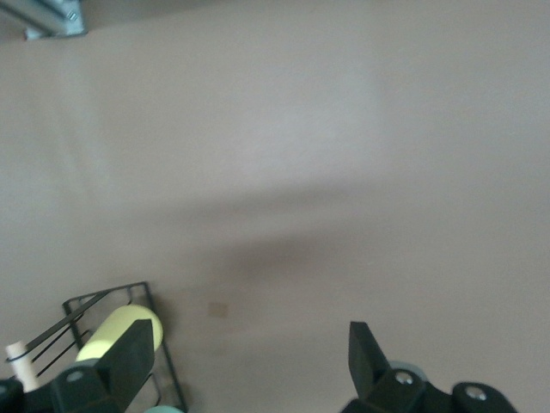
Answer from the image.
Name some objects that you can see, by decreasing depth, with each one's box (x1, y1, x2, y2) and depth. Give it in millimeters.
- black wire basket: [20, 281, 187, 413]; 519 mm
- yellow cylinder: [76, 305, 163, 361]; 401 mm
- white cylinder: [6, 342, 40, 392]; 332 mm

